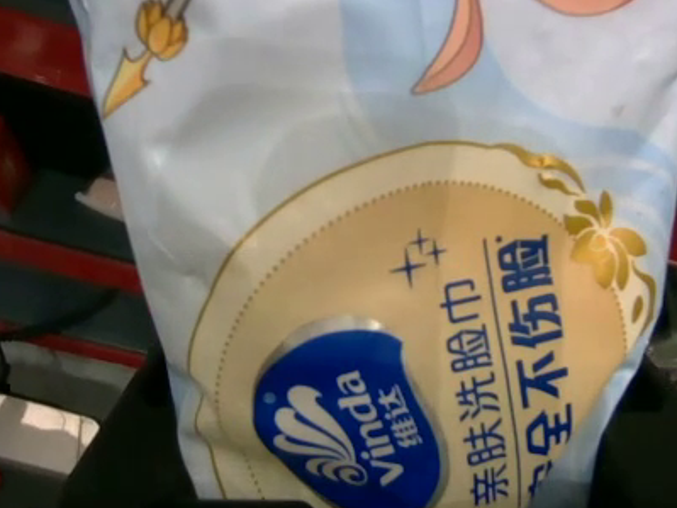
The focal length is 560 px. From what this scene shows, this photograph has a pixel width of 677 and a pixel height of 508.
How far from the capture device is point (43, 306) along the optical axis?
40.34 inches

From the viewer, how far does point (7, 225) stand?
0.69 m

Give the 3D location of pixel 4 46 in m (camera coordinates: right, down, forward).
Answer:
(-0.199, -0.123, 0.328)

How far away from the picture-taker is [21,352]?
1.07 metres

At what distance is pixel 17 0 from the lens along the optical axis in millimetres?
318

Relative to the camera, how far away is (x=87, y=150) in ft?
2.28

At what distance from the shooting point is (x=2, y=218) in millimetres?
692

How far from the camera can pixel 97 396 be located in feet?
3.51

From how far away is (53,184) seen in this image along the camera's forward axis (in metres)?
0.71

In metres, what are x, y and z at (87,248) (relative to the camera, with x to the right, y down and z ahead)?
(-0.318, -0.006, 0.698)

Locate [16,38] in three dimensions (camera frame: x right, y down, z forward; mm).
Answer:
(-189, -127, 324)

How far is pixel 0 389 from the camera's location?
104.2cm
